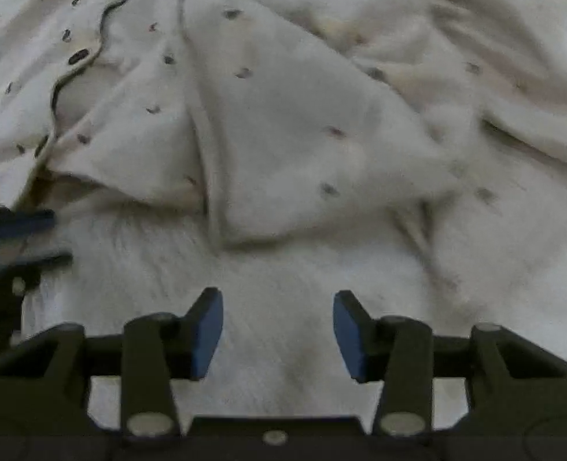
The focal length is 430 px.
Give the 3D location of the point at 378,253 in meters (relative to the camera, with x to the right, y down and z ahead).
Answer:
(0.044, 0.011, 0.198)

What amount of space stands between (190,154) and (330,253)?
84 mm

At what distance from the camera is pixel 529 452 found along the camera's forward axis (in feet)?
0.158

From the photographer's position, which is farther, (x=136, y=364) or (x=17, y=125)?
(x=17, y=125)

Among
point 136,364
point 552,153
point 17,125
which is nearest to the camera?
point 136,364

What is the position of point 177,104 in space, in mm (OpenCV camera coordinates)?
(-53, -63, 206)

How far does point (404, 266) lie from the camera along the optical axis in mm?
195

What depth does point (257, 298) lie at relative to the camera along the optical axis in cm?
20.9

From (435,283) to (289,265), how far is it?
0.070 meters

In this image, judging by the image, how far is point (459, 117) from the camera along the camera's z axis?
0.178 meters

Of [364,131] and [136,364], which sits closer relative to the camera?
[136,364]

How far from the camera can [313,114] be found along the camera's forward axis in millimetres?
187

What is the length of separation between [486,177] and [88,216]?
218 millimetres

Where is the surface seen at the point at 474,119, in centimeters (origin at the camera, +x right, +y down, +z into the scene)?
(8.7, -5.0, 17.8)

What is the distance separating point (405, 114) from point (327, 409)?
5.41 inches

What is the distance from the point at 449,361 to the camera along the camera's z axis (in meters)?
0.092

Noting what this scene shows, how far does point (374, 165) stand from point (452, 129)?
0.040m

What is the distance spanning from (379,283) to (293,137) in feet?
0.255

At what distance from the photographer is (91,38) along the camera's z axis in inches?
9.46

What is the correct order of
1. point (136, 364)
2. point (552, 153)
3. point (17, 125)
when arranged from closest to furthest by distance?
point (136, 364)
point (552, 153)
point (17, 125)

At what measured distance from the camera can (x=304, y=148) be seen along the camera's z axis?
0.629 feet

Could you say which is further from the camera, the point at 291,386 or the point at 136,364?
the point at 291,386

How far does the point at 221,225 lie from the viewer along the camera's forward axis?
0.686ft
